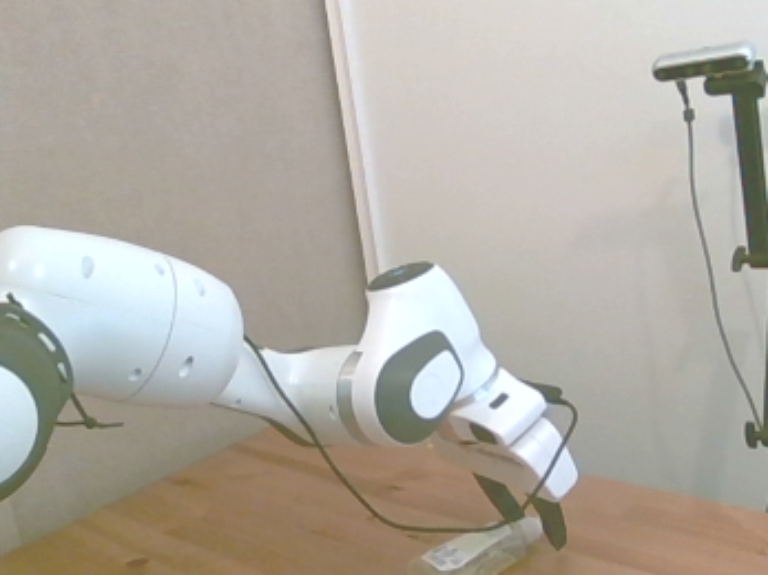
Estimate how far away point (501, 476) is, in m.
0.891
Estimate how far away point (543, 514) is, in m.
0.889
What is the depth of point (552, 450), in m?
0.819
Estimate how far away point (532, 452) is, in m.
0.810
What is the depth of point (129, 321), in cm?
55.0
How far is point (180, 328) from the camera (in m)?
0.574
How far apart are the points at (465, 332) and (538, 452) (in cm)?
13.1
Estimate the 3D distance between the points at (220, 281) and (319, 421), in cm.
21.3
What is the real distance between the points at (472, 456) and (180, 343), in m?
0.422
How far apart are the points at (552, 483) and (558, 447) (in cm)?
3.4
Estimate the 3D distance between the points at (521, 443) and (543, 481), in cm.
4.1
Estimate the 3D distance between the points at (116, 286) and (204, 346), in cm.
7.3
